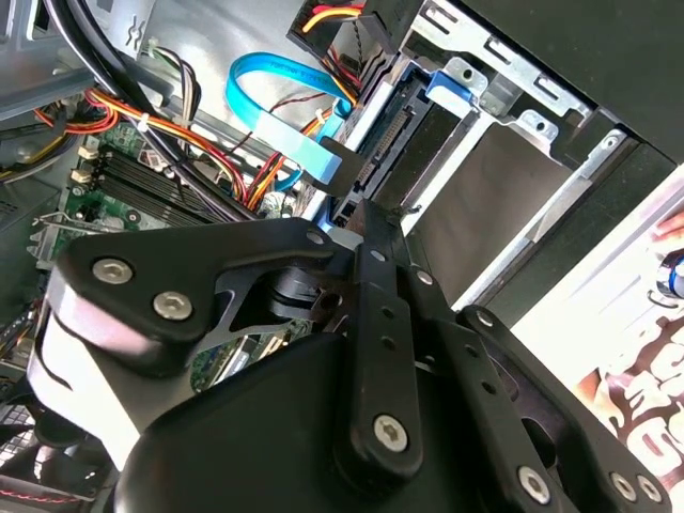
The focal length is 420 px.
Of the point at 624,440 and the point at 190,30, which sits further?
the point at 624,440

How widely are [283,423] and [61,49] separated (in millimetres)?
259

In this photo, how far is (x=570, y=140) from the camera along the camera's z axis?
15.7cm

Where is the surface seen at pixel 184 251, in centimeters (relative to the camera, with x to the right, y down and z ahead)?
(-3.2, -0.1, 8.6)

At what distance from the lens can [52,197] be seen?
13.10 inches

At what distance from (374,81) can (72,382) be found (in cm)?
17.5

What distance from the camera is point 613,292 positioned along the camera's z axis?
0.401 meters

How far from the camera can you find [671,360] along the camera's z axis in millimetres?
561

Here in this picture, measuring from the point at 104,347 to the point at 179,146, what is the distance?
0.205m

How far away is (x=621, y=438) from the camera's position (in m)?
0.583

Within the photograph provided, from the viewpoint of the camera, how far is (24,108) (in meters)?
0.214

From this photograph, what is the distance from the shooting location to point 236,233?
3.93 inches

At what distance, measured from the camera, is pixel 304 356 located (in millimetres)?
80

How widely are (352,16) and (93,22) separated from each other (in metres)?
0.126

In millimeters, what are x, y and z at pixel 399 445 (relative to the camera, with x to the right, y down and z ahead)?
(9, 29, 63)

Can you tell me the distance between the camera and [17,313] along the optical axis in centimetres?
36.6

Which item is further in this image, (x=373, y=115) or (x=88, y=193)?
(x=88, y=193)

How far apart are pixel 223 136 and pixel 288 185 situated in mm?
87

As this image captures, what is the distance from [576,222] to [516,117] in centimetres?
4.8

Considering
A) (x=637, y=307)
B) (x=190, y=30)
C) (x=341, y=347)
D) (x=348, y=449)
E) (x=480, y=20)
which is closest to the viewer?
(x=348, y=449)

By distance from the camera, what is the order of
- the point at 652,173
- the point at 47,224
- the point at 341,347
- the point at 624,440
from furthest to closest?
the point at 624,440, the point at 47,224, the point at 652,173, the point at 341,347

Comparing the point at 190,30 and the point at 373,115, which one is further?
the point at 190,30

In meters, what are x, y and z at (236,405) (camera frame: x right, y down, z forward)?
(-0.016, 0.023, 0.064)
